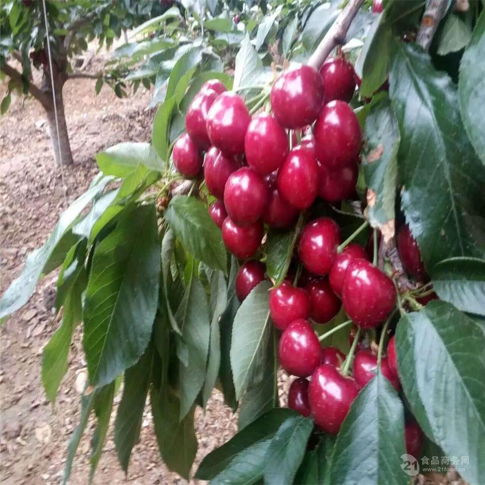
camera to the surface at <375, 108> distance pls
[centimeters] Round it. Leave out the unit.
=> 28
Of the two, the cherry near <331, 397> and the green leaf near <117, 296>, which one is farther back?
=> green leaf
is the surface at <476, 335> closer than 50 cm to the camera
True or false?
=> true
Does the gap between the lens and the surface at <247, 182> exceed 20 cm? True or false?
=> true
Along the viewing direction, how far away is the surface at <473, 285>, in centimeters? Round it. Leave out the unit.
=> 26
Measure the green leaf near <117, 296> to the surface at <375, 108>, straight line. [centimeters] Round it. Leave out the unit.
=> 15
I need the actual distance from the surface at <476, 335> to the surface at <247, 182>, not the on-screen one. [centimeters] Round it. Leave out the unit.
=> 11
